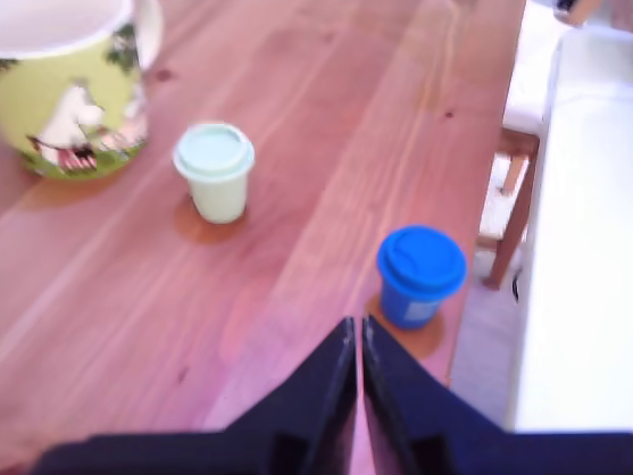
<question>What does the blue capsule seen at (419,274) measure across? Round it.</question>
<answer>roughly 0.03 metres</answer>
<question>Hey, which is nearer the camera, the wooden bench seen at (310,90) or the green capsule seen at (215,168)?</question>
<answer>the green capsule</answer>
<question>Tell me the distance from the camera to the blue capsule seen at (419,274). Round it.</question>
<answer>roughly 0.20 metres</answer>
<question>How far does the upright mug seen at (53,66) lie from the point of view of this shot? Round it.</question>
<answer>roughly 0.22 metres</answer>
